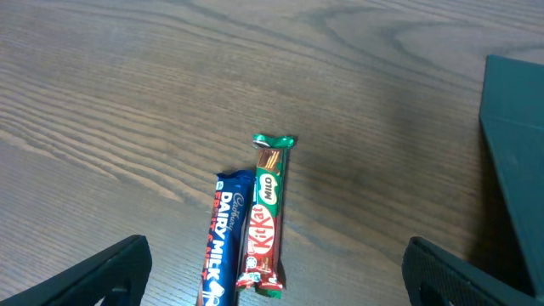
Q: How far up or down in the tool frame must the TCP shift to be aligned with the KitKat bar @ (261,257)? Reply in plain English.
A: The up/down move of the end effector in its own frame that lines it up with the KitKat bar @ (261,257) is 10.8 cm down.
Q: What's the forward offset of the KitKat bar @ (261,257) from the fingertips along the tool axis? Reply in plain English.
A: Along the tool axis, the KitKat bar @ (261,257) sits beyond the tool tip by 9.8 cm.
